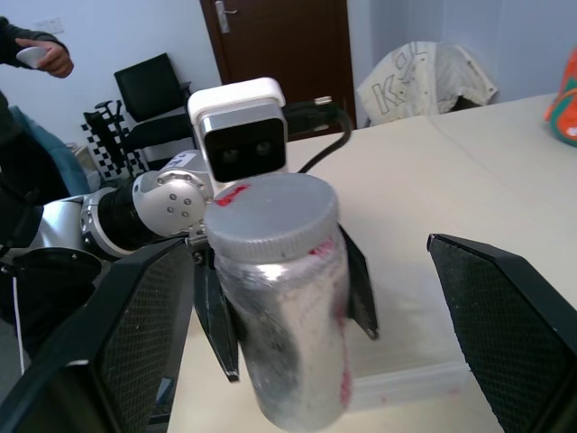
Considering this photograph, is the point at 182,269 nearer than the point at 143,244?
Yes

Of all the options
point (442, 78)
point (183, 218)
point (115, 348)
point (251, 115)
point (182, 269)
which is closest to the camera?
point (115, 348)

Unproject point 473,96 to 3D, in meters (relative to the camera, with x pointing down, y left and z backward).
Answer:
(-0.352, -0.558, -1.059)

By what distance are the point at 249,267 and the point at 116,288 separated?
4.4 centimetres

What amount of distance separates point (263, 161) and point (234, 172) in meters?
0.02

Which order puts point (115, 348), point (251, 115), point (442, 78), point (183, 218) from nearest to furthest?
point (115, 348) < point (251, 115) < point (183, 218) < point (442, 78)

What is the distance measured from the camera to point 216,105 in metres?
0.17

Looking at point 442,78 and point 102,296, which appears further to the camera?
point 442,78

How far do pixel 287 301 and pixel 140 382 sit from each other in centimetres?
4.9

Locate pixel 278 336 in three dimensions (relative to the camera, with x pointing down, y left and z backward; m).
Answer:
(0.039, 0.003, -0.113)

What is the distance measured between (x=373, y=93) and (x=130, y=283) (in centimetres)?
154.4

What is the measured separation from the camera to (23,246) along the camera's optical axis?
0.952ft

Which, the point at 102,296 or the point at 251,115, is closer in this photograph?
the point at 102,296

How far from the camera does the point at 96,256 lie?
30.8 centimetres

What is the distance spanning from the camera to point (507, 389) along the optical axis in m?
0.07

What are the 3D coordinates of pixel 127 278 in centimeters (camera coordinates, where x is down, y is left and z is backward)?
(1.2, 3.1, -6.8)

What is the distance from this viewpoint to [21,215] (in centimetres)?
29.2

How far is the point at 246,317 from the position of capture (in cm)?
11.6

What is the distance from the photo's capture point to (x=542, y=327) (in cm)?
5.9

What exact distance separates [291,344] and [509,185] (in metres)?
0.45

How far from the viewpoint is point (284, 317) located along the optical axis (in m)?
0.11

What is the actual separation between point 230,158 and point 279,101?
3.7cm

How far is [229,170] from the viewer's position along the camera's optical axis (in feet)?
0.61
